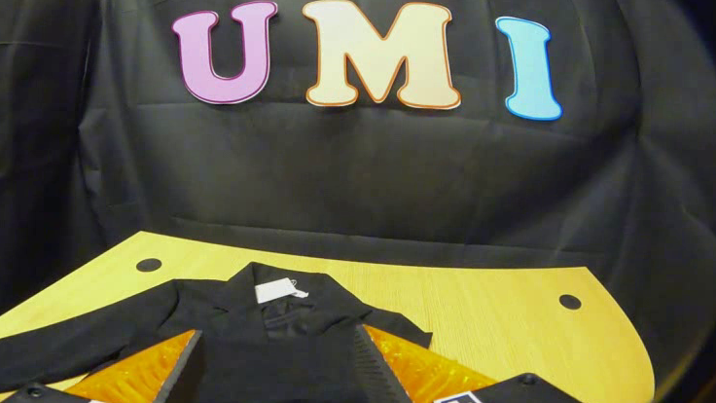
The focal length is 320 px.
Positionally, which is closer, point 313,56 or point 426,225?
point 313,56

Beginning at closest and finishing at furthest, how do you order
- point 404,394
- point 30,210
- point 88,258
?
1. point 404,394
2. point 30,210
3. point 88,258

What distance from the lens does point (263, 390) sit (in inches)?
11.24

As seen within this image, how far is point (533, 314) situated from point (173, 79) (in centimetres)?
101.5

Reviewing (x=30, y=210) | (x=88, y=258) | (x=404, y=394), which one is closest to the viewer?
(x=404, y=394)

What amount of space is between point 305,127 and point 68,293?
66.1cm

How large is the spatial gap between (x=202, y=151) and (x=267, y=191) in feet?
0.707

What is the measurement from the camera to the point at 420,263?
0.841 m

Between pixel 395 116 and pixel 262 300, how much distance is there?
53.8 centimetres

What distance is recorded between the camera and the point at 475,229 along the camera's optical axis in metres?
0.807

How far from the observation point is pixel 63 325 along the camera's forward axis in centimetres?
27.8

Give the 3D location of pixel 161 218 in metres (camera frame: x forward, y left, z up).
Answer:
(0.829, 0.580, -0.052)

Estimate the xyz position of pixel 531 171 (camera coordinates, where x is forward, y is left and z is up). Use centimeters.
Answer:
(75.0, -46.2, 9.1)

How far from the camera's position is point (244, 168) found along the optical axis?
781mm

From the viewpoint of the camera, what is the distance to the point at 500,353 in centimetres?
37.1

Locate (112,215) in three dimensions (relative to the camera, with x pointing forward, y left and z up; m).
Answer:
(0.759, 0.731, -0.039)

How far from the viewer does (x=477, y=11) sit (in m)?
0.644

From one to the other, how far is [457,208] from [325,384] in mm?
599

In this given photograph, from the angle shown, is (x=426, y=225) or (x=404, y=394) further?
(x=426, y=225)

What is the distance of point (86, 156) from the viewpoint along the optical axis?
0.677m

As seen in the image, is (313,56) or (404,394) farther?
(313,56)

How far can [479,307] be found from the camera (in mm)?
486

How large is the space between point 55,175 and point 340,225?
82.0 centimetres
